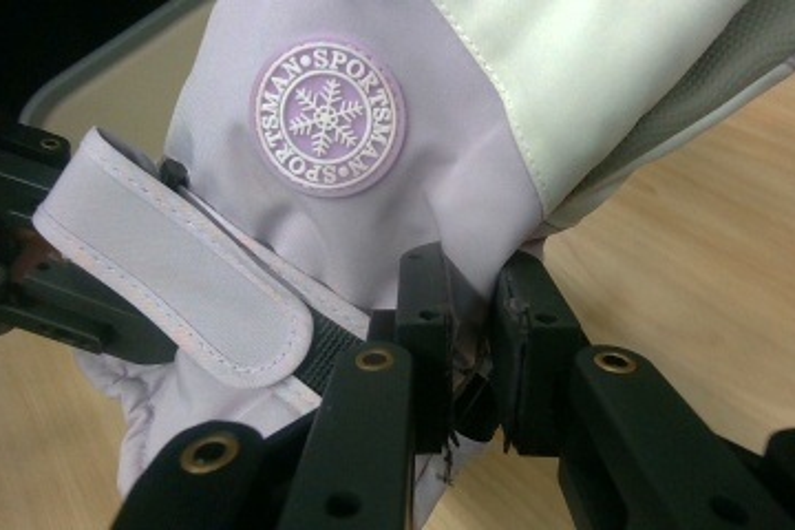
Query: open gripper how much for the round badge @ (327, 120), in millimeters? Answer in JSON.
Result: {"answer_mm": 28}
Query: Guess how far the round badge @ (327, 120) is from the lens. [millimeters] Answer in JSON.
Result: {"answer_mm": 88}
